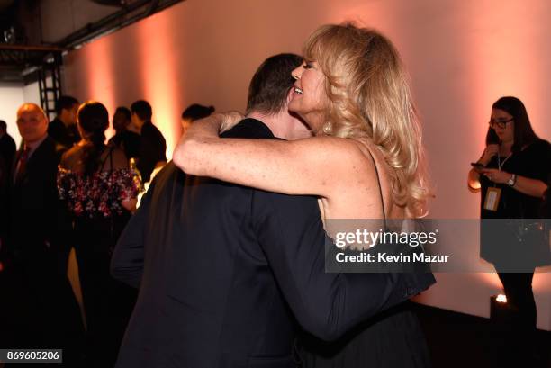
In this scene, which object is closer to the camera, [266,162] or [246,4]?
[266,162]

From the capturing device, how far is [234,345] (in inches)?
46.2

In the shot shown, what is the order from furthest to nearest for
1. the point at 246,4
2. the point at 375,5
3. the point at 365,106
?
the point at 246,4
the point at 375,5
the point at 365,106

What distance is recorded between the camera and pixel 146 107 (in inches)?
204

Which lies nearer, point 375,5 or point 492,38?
point 492,38

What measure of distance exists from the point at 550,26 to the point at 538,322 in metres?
1.99

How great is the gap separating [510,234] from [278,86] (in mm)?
2281

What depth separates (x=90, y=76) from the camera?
991 cm

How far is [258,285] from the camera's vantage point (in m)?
1.18

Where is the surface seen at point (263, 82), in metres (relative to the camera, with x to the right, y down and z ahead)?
(-0.04, -0.30, 1.50)

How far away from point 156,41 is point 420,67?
4681mm

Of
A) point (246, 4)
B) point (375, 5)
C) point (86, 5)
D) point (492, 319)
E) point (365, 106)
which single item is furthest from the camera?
point (86, 5)

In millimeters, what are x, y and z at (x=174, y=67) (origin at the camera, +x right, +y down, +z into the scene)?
(-1447, -1659, 7277)

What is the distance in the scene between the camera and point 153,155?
4871 millimetres

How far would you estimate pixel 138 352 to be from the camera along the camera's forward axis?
1292mm

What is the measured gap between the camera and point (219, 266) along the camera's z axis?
1.17 metres

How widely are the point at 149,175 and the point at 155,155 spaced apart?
0.66ft

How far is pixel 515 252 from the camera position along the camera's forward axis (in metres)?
3.14

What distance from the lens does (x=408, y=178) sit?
51.1 inches

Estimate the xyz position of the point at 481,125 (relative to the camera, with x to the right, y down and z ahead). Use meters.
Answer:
(1.52, -0.43, 3.76)

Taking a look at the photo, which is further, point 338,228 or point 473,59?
point 473,59

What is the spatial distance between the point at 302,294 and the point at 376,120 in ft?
1.51

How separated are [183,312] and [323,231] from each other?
0.39 meters
